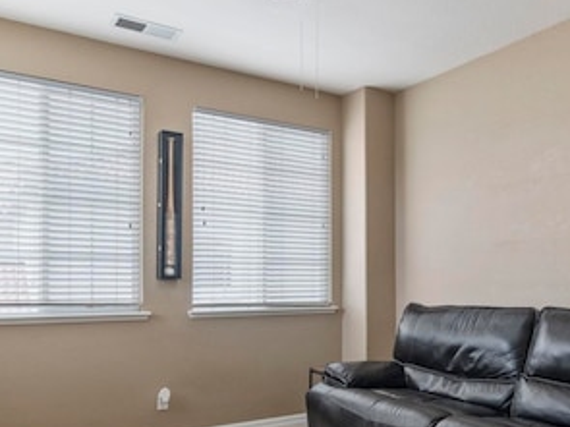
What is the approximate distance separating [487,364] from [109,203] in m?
2.63

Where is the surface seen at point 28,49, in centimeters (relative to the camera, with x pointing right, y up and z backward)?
(-154, 98, -388)

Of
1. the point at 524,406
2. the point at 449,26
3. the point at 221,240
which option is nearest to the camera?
the point at 524,406

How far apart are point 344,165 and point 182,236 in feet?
5.05

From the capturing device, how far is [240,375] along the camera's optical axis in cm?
425

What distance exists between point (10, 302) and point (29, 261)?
0.88 feet

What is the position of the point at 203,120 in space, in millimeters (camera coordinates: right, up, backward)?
(-565, 653, -4387)

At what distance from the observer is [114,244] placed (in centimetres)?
399

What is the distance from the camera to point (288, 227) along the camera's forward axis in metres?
4.65

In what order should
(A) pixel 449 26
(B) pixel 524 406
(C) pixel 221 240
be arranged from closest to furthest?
(B) pixel 524 406 < (A) pixel 449 26 < (C) pixel 221 240

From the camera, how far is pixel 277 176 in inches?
183

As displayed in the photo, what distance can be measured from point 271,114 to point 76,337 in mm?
2170

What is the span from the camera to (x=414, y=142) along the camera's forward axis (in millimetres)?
4622

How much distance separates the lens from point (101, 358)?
12.5 feet

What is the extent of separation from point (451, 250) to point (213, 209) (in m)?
1.79

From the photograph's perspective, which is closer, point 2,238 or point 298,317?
point 2,238

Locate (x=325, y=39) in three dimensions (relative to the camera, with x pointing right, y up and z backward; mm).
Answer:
(284, 1107, -3857)

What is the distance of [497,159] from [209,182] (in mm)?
2063

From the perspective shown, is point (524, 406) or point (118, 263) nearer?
point (524, 406)

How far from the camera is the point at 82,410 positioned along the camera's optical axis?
372 cm

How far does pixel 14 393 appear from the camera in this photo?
3558mm

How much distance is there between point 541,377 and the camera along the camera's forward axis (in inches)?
107

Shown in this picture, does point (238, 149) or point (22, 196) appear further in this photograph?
point (238, 149)
